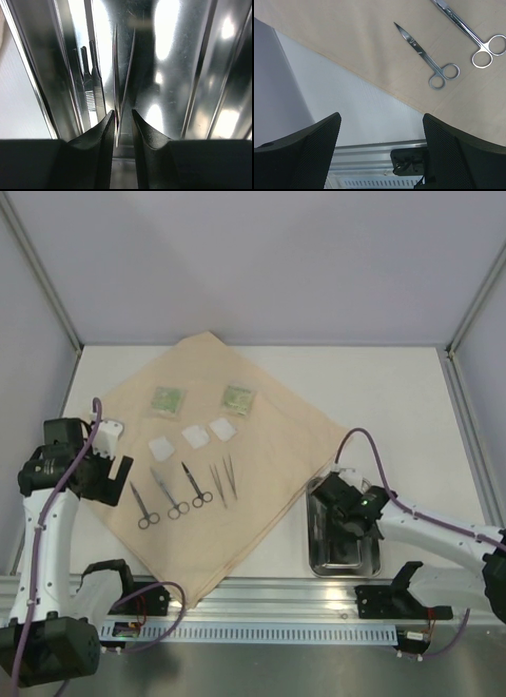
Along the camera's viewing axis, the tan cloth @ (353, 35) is 26.4 cm out.
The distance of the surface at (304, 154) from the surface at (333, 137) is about 4.7 cm.
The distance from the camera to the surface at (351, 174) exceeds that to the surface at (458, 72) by 13.8 cm.
